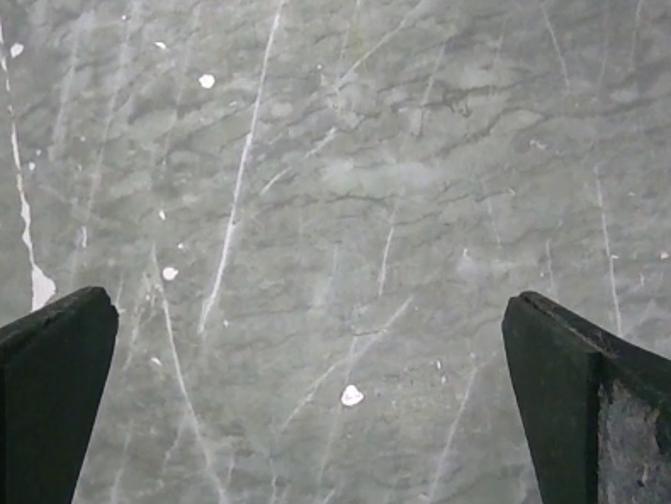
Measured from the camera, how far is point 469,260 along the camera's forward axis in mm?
283

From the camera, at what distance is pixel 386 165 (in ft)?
0.943

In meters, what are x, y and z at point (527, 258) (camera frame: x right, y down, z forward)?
(0.079, 0.003, 0.275)

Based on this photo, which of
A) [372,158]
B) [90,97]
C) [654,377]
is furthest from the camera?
[90,97]

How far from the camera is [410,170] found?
285mm

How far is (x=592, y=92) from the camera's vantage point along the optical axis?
0.258 m

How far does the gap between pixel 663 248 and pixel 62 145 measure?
0.284 meters

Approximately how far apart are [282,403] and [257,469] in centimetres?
3.8

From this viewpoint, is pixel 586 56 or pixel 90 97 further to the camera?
pixel 90 97

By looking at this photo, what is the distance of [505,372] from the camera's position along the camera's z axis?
285mm

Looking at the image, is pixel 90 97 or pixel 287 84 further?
pixel 90 97

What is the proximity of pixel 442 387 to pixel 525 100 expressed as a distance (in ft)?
0.417

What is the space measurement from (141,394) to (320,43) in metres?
0.197

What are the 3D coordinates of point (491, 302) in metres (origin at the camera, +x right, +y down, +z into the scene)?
(0.066, 0.021, 0.283)

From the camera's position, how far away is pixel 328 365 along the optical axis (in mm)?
310

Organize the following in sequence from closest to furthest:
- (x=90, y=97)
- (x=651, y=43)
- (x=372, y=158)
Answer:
1. (x=651, y=43)
2. (x=372, y=158)
3. (x=90, y=97)

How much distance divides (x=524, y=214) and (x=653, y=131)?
58 mm

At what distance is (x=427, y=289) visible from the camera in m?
0.290

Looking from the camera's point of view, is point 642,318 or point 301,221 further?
point 301,221

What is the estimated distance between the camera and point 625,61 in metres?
0.252

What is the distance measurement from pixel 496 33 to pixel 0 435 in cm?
23.2

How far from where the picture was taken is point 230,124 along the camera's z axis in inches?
12.11

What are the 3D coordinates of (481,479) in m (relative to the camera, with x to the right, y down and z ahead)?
(0.064, 0.099, 0.296)
